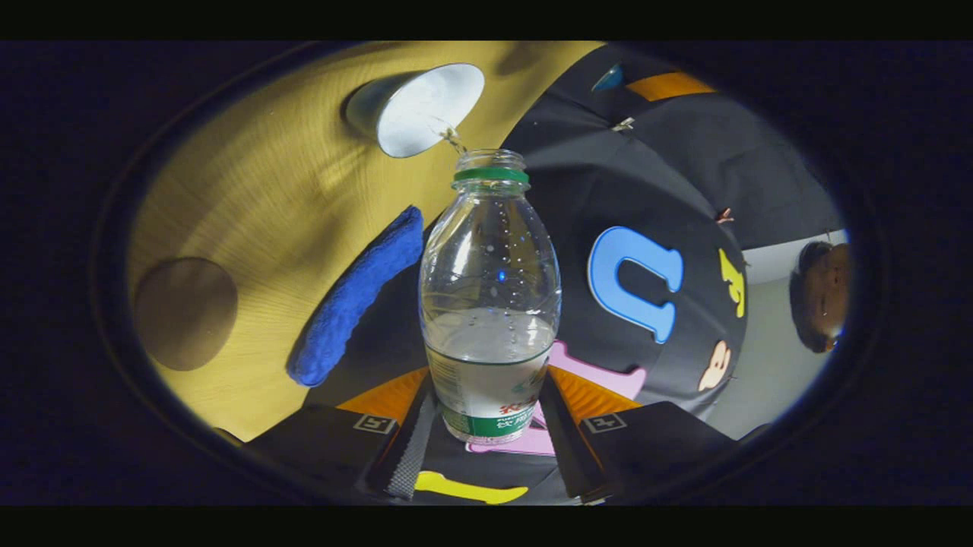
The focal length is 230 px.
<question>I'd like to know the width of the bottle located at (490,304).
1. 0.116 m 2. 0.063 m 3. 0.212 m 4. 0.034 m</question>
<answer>2</answer>
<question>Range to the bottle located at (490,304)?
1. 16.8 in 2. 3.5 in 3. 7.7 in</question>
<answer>2</answer>
